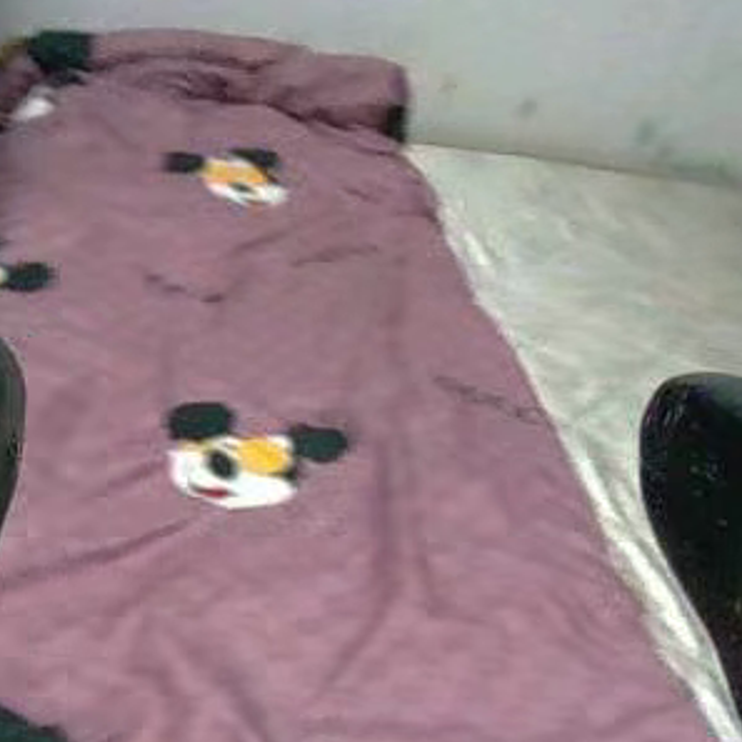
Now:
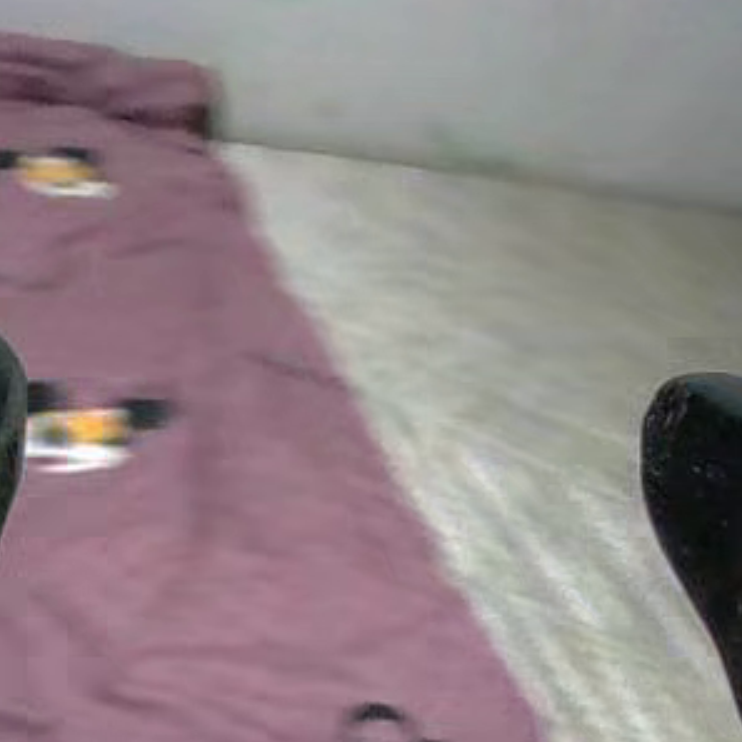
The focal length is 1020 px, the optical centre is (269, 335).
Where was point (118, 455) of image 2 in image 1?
[293, 490]
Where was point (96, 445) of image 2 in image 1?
[269, 478]
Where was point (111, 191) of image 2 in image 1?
[294, 195]
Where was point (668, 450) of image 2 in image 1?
on the gripper
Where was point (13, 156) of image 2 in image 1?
[194, 158]
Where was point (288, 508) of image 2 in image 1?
[478, 563]
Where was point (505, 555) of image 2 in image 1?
hidden
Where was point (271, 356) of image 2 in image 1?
[461, 383]
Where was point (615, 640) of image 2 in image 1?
out of view
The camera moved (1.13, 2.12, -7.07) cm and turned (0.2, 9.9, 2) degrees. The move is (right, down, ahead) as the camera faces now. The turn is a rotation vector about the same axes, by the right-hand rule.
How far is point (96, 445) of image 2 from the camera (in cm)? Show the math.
Same point in image 1: (269, 478)
Lens distortion: small
With the camera's turn undone = (269, 478) rotated by (-0.2, -9.9, -2) degrees = (96, 487)
Shift in y = 487 - 445 = 42 px
Pixels from centre = 487 - 335 = 152 px
Depth = (focal length × move down - pixels from centre × move ahead) / shift = (1020 × 2.12 - 152 × (-7.07)) / 42 = (2162.4 - (-1074.64)) / 42 = 3237.04 / 42 = 77.1 cm
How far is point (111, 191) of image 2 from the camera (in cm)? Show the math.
Same point in image 1: (294, 195)
Lens distortion: small
With the camera's turn undone = (294, 195) rotated by (-0.2, -9.9, -2) degrees = (112, 199)
Shift in y = 199 - 191 = 8 px, too small to triangulate
Depth ≈ 117.0 cm
